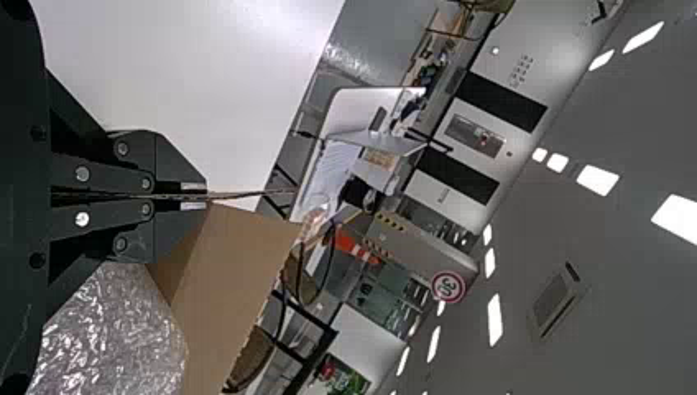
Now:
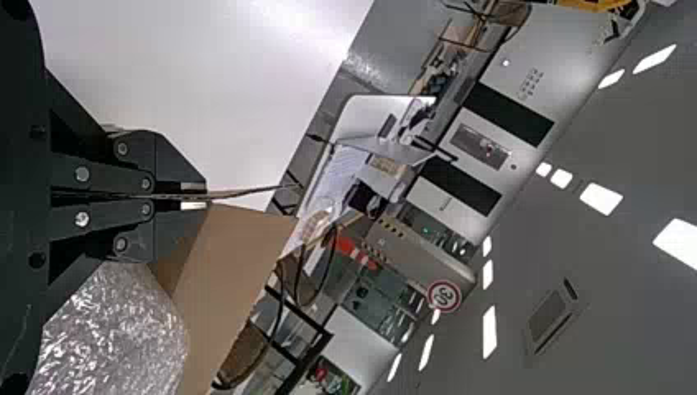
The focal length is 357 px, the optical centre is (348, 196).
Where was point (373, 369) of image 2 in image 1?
[382, 364]
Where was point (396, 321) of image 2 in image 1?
[403, 315]
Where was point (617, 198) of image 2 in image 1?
[613, 178]
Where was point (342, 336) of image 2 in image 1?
[349, 333]
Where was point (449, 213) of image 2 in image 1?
[448, 204]
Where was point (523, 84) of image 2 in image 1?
[514, 71]
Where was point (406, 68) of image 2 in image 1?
[395, 61]
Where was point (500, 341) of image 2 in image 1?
[506, 328]
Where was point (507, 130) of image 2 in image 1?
[500, 118]
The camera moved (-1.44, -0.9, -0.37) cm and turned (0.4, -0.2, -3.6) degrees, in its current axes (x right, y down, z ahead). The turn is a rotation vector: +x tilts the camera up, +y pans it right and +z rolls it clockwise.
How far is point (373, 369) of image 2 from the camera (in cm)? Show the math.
In image 1: (382, 364)
Lens distortion: small
Without the rotation = (382, 364) rotated by (-0.4, 0.2, 3.6) degrees = (373, 369)
Parallax in x = 373 - 373 = 0 px, too small to triangulate
Depth by eye ≈ 984.6 cm
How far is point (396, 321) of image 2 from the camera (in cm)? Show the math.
In image 1: (403, 315)
Lens distortion: small
Without the rotation = (403, 315) rotated by (-0.4, 0.2, 3.6) degrees = (397, 321)
Parallax in x = 397 - 396 = 1 px, too small to triangulate
Depth by eye ≈ 1116.6 cm
